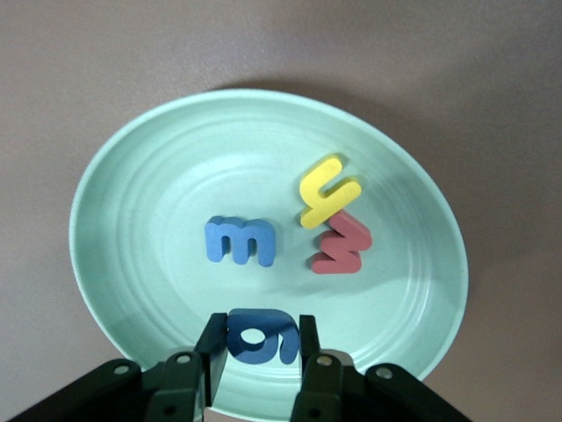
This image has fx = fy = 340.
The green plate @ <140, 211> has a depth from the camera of 7.3 inches.
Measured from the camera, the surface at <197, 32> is 5.9 inches away.
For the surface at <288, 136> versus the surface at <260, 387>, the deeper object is the surface at <260, 387>.
